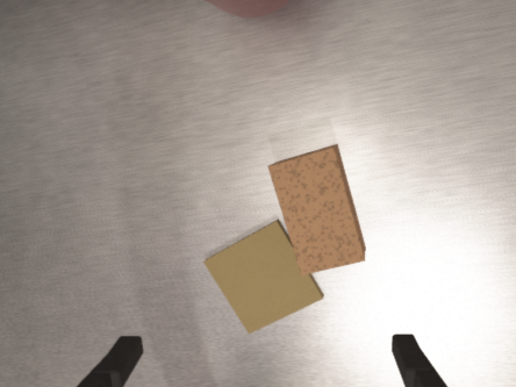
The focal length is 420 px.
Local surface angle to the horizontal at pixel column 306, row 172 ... 0°
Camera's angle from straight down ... 18°
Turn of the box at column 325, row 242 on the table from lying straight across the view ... 72°
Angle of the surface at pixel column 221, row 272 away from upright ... 90°
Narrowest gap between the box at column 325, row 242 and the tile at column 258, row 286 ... 0.005 metres
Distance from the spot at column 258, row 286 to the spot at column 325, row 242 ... 0.106 metres
